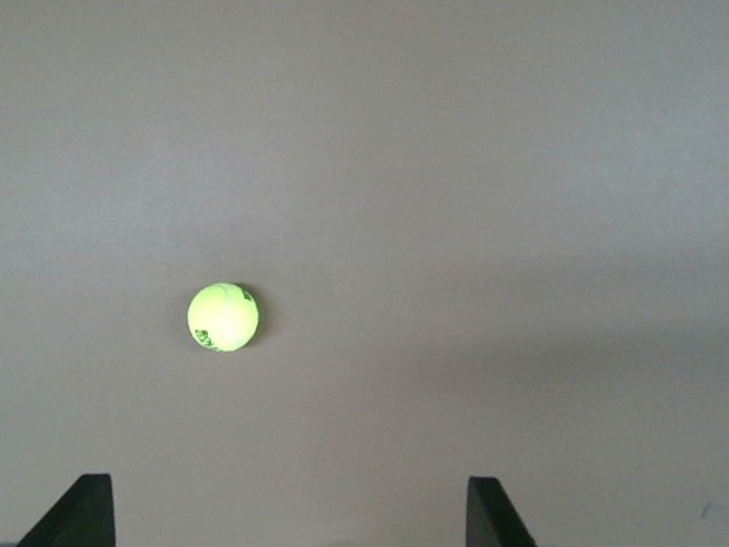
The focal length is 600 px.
At what distance from the camera does the surface at (442, 216) appear, in cm? Answer: 62.3
In three-dimensional space, how far apart are the surface at (596, 302) and the surface at (683, 135), in cm? Answer: 18.8
How far does the surface at (371, 132) lie from the point of view of this shot, in cm? Answer: 61.5
Using depth, how far is the surface at (701, 284) from the surface at (695, 36), in cm? Answer: 24.8
How far back from the lens is the surface at (619, 216), in cm? Answer: 62.8
